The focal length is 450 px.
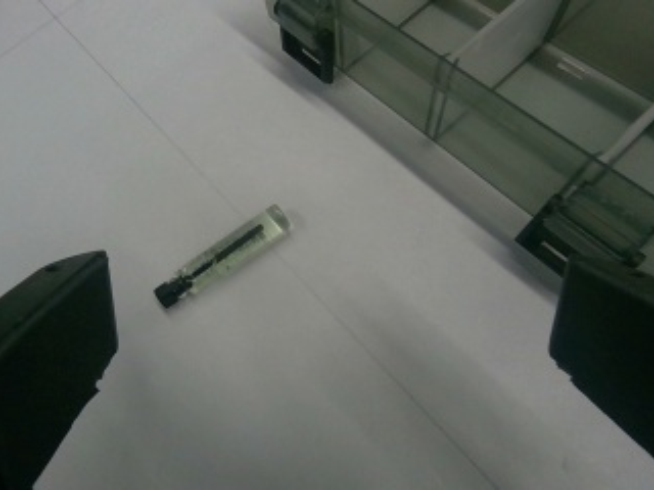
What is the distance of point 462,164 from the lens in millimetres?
165

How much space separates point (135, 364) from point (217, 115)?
10.3 centimetres

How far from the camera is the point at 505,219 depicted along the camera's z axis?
157 mm

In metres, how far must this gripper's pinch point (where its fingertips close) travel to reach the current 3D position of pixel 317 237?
0.047

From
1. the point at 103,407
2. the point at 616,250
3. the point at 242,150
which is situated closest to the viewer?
the point at 616,250

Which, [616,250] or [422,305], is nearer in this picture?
[616,250]

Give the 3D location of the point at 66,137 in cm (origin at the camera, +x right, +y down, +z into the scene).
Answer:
(-11.3, -4.7, 18.3)

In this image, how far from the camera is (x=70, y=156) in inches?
7.06

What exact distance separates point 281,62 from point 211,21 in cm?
4.4

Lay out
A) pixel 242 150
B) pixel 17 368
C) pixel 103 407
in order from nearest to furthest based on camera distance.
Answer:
pixel 17 368 < pixel 103 407 < pixel 242 150

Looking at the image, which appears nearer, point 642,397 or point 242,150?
point 642,397

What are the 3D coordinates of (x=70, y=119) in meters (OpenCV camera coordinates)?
(-0.113, -0.056, 0.186)

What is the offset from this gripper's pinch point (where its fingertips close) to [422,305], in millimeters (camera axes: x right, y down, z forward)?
(31, 13, 35)

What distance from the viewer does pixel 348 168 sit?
168 millimetres

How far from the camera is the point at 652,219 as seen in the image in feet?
0.371

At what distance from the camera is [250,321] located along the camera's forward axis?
149 millimetres

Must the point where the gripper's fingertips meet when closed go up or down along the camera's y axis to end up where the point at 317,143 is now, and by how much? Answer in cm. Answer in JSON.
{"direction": "up", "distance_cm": 4.6}

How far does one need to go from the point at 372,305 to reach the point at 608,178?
0.241 ft

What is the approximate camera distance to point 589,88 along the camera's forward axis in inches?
6.75

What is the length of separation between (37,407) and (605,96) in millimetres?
196

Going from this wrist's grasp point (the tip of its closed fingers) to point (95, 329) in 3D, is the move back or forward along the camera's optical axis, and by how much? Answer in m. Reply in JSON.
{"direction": "back", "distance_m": 0.034}

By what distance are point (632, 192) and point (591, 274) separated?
4.3cm

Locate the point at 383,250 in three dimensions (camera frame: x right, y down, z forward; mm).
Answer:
(19, 2, 156)

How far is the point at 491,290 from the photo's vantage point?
148mm

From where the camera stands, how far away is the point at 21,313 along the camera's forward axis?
6.2cm

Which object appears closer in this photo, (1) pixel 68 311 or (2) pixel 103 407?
(1) pixel 68 311

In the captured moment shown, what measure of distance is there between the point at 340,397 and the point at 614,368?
78 millimetres
